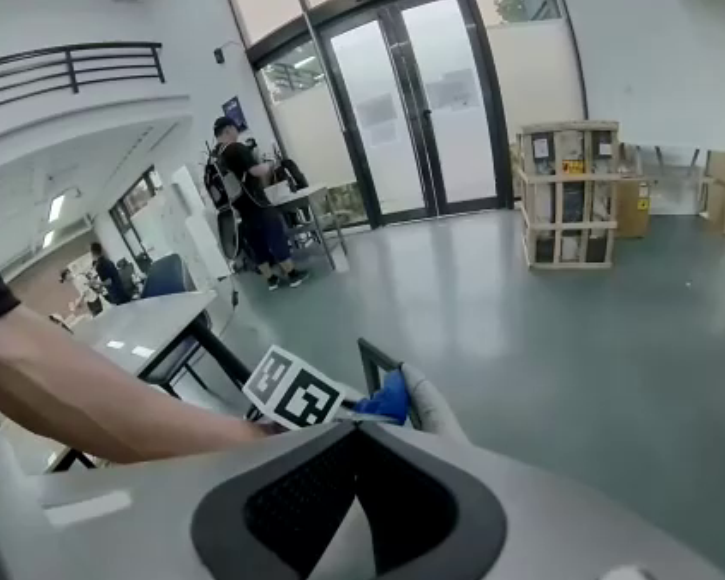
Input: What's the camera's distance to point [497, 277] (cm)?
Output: 162.4
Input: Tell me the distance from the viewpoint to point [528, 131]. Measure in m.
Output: 1.180
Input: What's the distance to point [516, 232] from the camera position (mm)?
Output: 2109
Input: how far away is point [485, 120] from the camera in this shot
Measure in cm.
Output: 228.2
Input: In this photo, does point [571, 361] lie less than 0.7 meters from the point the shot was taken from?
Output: Nope
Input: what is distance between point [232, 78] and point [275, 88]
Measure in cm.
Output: 55.2
